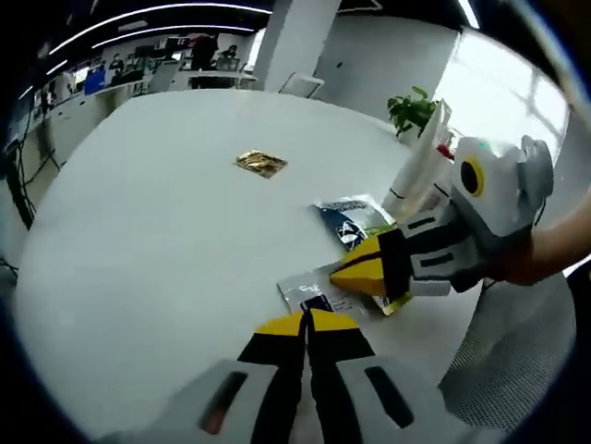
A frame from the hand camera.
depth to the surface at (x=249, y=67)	3712 millimetres
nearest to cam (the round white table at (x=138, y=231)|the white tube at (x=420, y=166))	The round white table
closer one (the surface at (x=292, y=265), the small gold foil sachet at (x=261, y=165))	The surface at (x=292, y=265)
